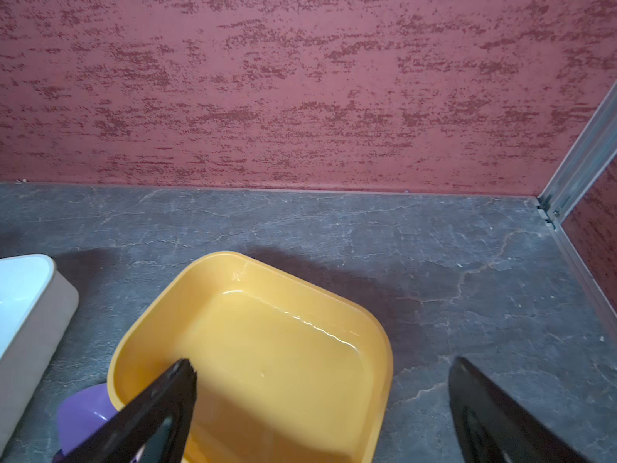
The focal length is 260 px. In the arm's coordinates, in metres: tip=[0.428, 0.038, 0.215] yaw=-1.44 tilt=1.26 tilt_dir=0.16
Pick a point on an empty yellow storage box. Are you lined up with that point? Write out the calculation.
Empty yellow storage box: at (272, 352)
Where the gripper would land, going straight down: (339, 454)
Offset right in the picture ≈ -0.073 m
Offset up in the picture ≈ 0.085 m
Picture right, in the arm's axes = (cos(yaw), sin(yaw)) = (cos(-1.44), sin(-1.44)) = (0.130, -0.991)
Picture up, in the arm's axes = (-sin(yaw), cos(yaw)) = (0.991, 0.130)
Move = offset right × picture right + offset up × picture up = -0.073 × (0.130, -0.991) + 0.085 × (0.991, 0.130) = (0.075, 0.083) m
Goal = tip + move = (0.428, 0.038) + (0.075, 0.083) = (0.503, 0.121) m
Distance to move = √(0.075² + 0.083²) = 0.112 m
Lined up (within 0.02 m)? 0.112 ≥ 0.02, so no
